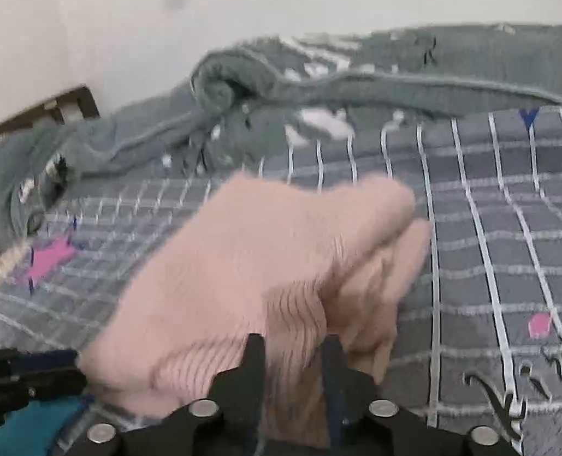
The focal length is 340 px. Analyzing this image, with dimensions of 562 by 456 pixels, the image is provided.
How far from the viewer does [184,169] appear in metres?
0.537

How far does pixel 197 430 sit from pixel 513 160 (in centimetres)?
37.1

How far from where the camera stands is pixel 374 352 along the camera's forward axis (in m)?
0.166

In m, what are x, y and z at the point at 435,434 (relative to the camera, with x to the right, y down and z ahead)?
(0.035, 0.046, 0.060)

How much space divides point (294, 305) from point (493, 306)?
0.140 meters

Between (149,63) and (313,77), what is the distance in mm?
761

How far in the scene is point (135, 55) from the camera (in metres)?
0.958

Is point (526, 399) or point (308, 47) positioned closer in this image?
point (526, 399)

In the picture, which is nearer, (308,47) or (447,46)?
(447,46)

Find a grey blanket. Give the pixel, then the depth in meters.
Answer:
[396,73], 0.384 meters

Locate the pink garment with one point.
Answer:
(260,259)

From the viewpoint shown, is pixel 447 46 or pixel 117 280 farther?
pixel 447 46

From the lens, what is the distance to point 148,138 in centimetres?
55.6

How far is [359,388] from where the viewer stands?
3.17 inches

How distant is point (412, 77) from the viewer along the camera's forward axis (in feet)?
1.220

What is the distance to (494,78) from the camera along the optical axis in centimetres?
31.5

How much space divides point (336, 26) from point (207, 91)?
1.341ft

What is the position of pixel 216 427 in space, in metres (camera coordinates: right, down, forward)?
(-0.016, 0.047, 0.069)

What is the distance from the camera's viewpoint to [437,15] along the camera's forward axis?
0.573 meters
